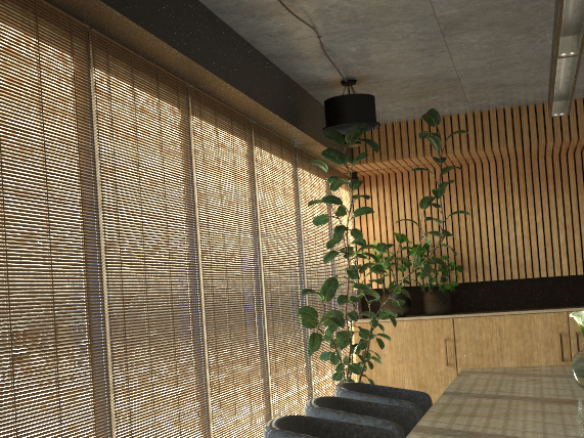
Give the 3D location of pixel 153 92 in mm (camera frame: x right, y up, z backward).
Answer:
(-846, 772, -5543)

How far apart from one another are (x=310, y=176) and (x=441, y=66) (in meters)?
2.01

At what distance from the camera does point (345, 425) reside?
5.07 meters

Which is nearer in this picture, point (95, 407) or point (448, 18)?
point (95, 407)

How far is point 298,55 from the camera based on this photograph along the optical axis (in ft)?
23.9

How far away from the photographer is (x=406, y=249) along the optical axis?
11206 millimetres

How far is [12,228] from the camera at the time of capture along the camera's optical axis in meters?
3.81

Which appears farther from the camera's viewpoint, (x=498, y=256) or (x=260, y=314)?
(x=498, y=256)

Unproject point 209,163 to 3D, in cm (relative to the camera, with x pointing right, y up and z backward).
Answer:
(-59, 39, -641)

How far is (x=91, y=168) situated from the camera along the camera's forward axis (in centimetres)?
461

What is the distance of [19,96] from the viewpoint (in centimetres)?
399

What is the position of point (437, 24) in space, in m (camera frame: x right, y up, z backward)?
(1.04, 1.40, -6.78)

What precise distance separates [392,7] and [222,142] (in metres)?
1.53

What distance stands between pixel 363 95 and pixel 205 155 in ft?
7.33

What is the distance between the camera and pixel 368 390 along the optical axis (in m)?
6.82

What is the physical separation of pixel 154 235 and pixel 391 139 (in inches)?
219

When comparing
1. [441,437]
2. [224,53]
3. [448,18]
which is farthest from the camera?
[448,18]

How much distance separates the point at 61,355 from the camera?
4.11m

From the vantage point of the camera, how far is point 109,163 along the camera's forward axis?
15.8ft

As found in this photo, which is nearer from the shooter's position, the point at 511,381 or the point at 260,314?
the point at 511,381

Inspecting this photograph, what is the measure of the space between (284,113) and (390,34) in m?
1.19

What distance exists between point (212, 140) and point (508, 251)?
225 inches

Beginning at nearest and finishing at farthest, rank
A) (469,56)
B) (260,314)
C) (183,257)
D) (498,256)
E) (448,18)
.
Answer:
(183,257) → (448,18) → (260,314) → (469,56) → (498,256)
